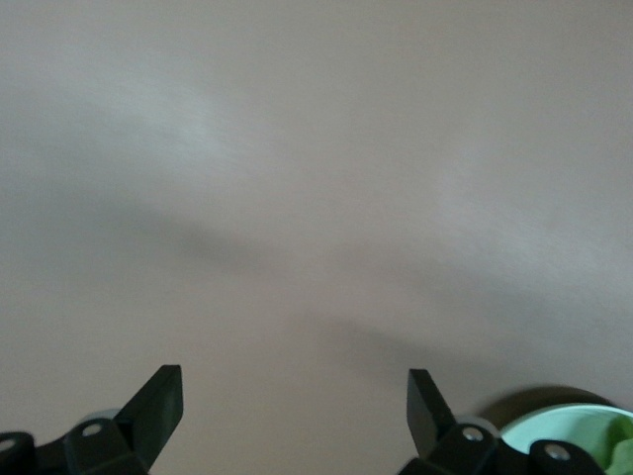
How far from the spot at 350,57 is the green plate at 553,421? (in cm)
34.3

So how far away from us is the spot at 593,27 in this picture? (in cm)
29.9

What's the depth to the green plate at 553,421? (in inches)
12.6

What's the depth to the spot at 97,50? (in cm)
30.7

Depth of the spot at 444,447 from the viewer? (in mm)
101

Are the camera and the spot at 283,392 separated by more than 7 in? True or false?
true

